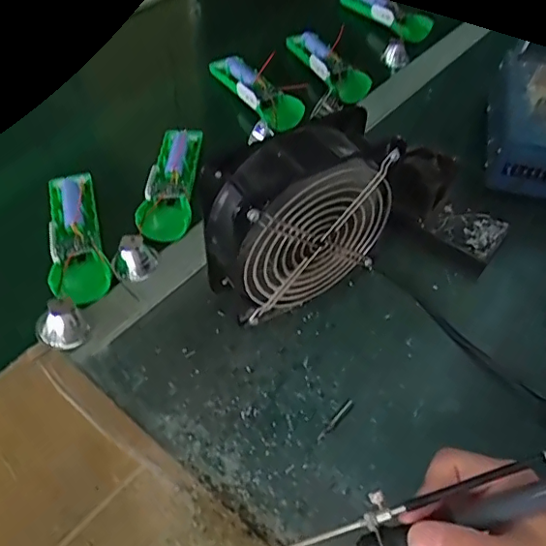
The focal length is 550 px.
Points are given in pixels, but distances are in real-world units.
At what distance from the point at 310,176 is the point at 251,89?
9.37 inches

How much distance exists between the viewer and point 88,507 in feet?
1.175

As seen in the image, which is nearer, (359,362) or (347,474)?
(347,474)

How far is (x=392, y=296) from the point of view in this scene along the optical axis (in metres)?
0.465

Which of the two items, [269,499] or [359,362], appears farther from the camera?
[359,362]

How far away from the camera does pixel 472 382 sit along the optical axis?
0.432m

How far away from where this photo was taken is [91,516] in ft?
1.163

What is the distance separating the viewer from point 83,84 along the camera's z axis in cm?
93.8

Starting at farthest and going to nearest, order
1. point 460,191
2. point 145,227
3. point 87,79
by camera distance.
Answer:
1. point 87,79
2. point 460,191
3. point 145,227

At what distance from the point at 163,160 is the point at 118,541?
1.045 ft

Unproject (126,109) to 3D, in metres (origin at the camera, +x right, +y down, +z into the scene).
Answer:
(-0.244, -0.271, 0.917)

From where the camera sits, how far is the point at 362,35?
1.948ft

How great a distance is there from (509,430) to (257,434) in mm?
192

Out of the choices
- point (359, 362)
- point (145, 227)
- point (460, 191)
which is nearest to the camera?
point (359, 362)

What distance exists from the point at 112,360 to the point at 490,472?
0.275m

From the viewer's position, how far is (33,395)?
0.395 meters

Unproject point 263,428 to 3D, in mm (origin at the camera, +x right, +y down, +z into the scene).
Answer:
(-7, 113, 402)

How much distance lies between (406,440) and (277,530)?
113 mm

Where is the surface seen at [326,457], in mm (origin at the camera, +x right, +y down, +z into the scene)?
(38, 131, 393)

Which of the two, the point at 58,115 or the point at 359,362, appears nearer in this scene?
the point at 359,362

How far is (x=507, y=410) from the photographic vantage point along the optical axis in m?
0.422

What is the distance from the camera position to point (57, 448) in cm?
37.7

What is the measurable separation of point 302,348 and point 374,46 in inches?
13.37
